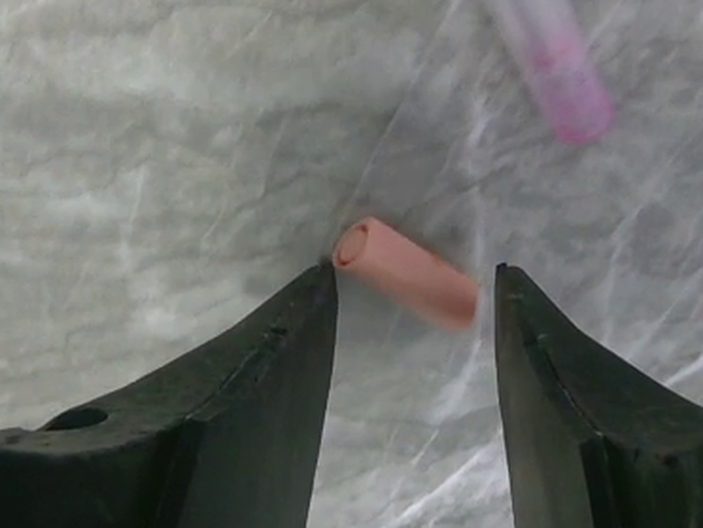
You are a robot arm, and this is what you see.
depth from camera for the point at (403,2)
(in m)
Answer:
about 0.123 m
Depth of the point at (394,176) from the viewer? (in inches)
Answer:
about 5.6 in
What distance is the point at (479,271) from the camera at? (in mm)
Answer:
about 160 mm
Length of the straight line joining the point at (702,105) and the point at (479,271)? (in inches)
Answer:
about 2.3 in
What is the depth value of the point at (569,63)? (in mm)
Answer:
about 122 mm
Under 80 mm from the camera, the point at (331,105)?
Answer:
no
